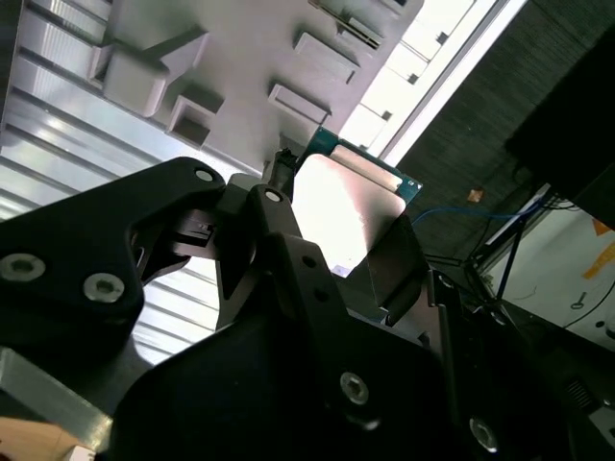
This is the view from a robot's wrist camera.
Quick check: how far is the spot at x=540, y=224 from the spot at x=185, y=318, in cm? About 120.3 centimetres apart.
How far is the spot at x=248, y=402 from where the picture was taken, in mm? The spot at x=248, y=402 sits about 61 millimetres away.
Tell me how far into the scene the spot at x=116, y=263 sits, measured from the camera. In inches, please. I'd say 2.7 inches.
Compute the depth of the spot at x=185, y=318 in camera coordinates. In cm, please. 51.3 centimetres or so.
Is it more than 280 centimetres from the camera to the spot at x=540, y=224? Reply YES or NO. NO
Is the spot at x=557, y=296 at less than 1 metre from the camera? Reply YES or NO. NO
